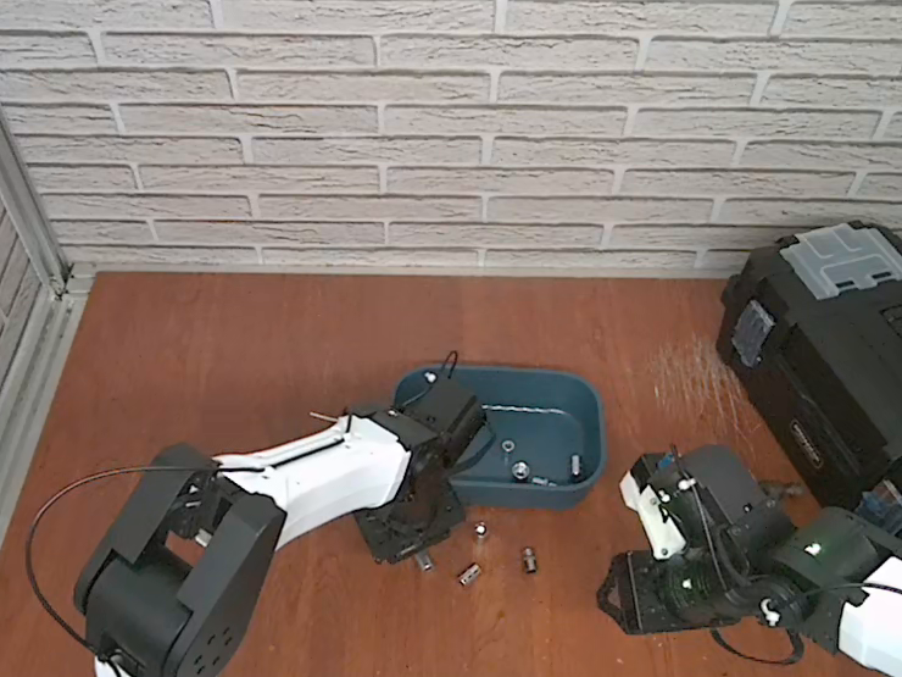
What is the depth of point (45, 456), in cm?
104.5
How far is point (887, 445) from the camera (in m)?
0.862
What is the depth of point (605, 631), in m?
0.918
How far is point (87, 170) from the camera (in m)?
1.139
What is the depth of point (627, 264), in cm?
126.2
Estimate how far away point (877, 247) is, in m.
1.017
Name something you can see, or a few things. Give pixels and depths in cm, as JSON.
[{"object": "black grey toolbox", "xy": [847, 340], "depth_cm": 94.5}]
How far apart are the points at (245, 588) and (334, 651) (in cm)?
40.6
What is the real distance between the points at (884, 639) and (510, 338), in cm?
69.6
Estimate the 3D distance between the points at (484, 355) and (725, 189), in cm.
38.8
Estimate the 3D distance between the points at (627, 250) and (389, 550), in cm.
59.9
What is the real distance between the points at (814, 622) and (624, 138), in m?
0.696
